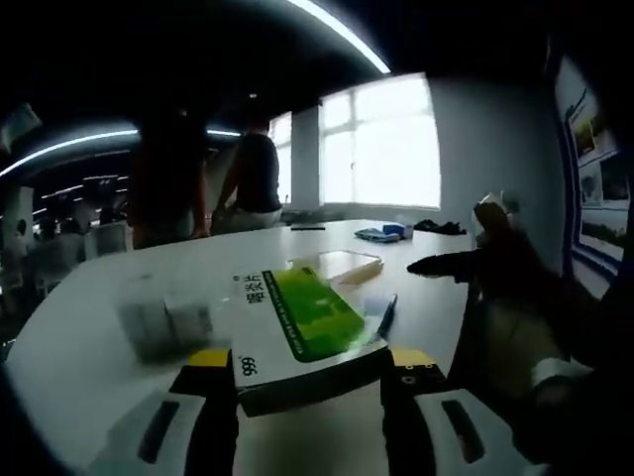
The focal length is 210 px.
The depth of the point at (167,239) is 0.99 m.
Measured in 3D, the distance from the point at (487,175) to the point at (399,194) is 1.12 m.
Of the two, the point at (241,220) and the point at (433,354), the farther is the point at (241,220).
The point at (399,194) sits 2.31 m from the camera.
